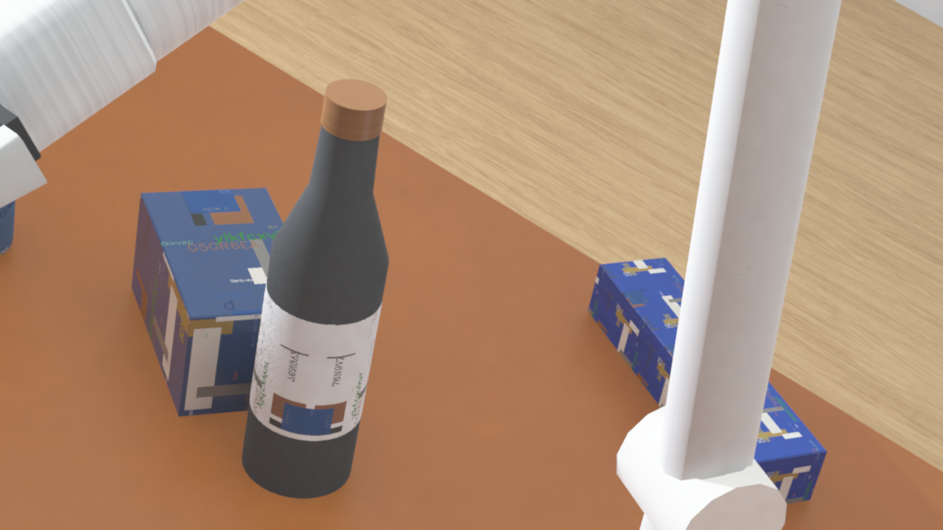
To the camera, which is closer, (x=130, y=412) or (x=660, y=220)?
(x=130, y=412)

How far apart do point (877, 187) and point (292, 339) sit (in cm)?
221.3

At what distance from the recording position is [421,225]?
1.30 meters

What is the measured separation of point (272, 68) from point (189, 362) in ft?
1.36

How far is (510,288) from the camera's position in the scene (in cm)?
125.7

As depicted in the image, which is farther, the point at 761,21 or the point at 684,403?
the point at 684,403

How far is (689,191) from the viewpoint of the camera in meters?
2.98

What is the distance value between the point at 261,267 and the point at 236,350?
53mm

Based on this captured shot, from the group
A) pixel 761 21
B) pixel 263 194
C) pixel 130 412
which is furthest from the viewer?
pixel 263 194

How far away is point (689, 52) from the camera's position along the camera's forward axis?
11.039ft

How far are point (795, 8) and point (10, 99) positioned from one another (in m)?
0.30

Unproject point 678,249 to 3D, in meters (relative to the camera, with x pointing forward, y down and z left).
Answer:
(2.833, -0.023, -0.295)

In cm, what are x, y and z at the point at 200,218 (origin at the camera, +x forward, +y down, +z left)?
(113.7, -2.6, 15.5)

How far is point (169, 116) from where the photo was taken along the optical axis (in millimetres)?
1359

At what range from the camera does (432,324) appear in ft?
3.97

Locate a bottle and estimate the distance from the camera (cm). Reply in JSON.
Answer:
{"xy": [321, 309], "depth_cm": 98.8}

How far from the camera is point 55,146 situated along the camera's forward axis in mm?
1302

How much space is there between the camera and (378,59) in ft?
10.33
